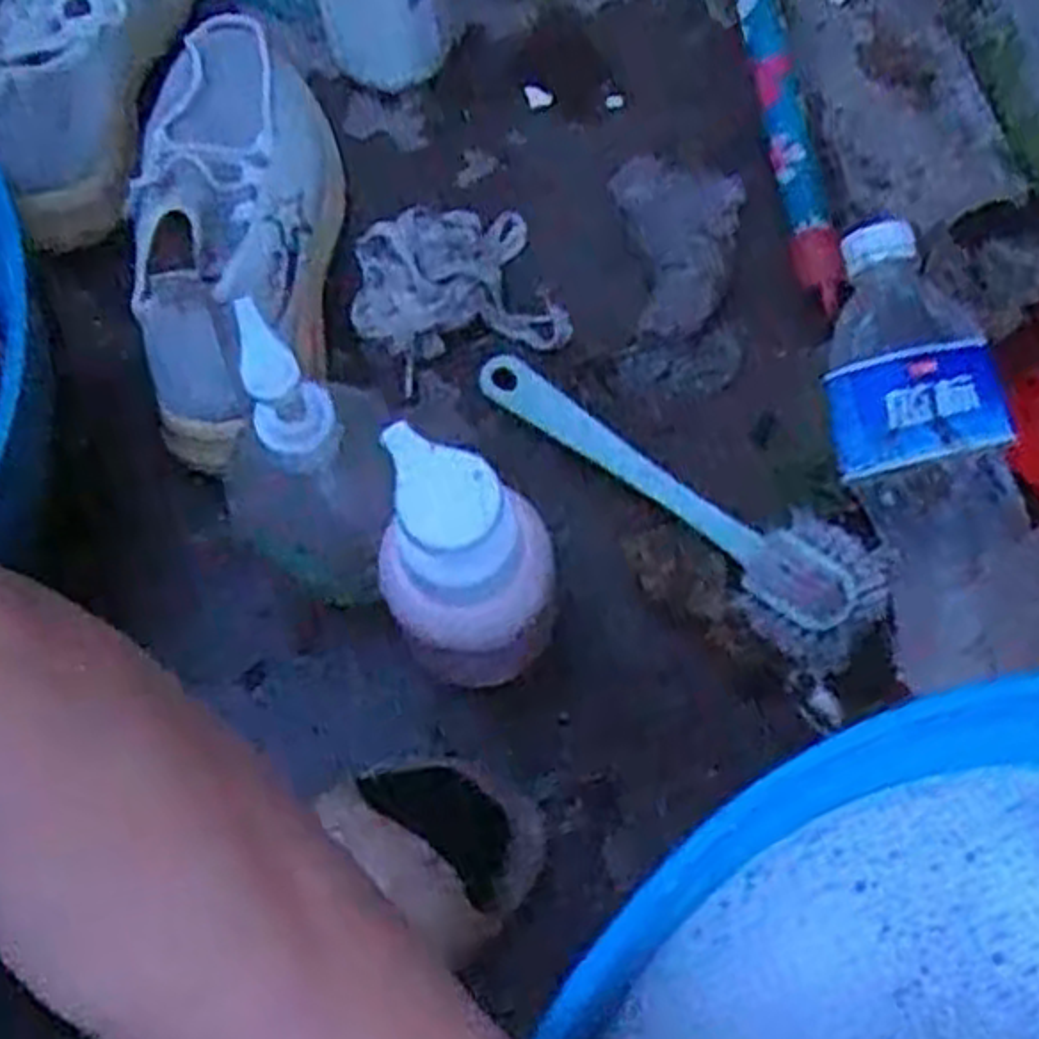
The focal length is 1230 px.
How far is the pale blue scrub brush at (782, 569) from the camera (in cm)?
55.7
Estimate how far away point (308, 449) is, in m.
0.456
